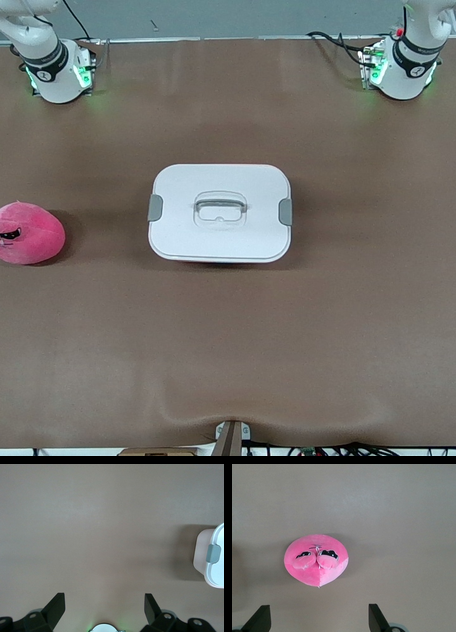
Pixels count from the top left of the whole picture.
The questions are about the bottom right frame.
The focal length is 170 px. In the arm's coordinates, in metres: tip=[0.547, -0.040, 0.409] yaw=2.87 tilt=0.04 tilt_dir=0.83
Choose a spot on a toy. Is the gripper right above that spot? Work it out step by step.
Toy: at (317, 560)
Going straight down, the gripper lands at: (327, 556)
Gap right in the picture ≈ -0.023 m
Gap up in the picture ≈ -0.011 m
Picture right, in the arm's axes = (cos(yaw), sin(yaw)) = (cos(2.87), sin(2.87)) = (-0.963, 0.268)
Picture up, in the arm's axes = (-sin(yaw), cos(yaw)) = (-0.268, -0.963)
Move = gap right × picture right + gap up × picture up = -0.023 × (-0.963, 0.268) + (-0.011) × (-0.268, -0.963) = (0.025, 0.004) m
New position = tip + move = (0.547, -0.040) + (0.025, 0.004) = (0.572, -0.036) m
Distance to move = √(0.025² + 0.004²) = 0.025 m
Lined up (within 0.02 m)? 0.025 ≥ 0.02, so no
